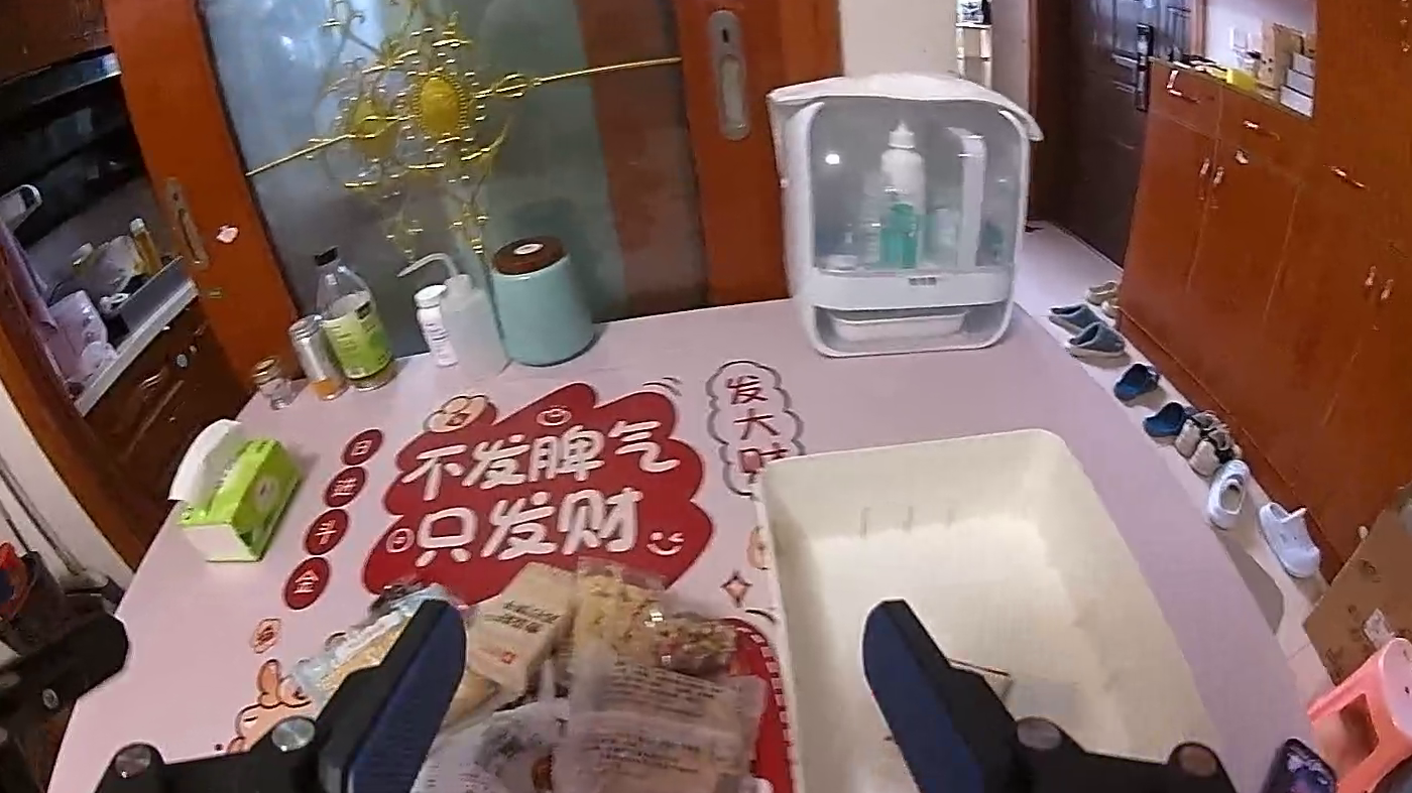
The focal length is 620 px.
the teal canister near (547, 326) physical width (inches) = 4.0
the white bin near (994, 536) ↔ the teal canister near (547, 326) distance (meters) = 0.533
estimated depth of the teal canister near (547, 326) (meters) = 0.715
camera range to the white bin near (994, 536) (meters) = 0.452
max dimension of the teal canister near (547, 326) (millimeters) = 157
